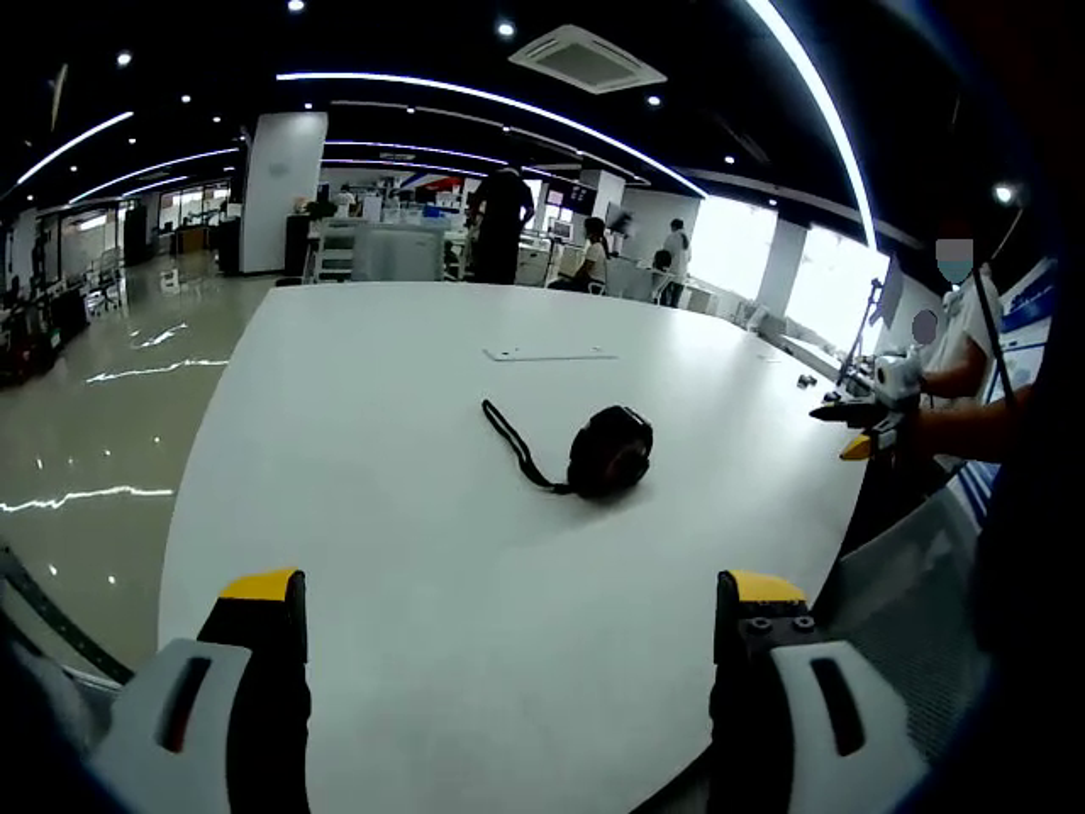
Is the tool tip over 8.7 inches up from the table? No.
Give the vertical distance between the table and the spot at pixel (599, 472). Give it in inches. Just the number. 1.4
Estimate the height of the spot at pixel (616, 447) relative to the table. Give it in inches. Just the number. 2.6
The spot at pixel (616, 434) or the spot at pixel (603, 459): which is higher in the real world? spot at pixel (616, 434)
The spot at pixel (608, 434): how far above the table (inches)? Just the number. 2.8
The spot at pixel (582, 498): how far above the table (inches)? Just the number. 0.0
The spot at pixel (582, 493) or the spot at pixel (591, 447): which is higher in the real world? spot at pixel (591, 447)
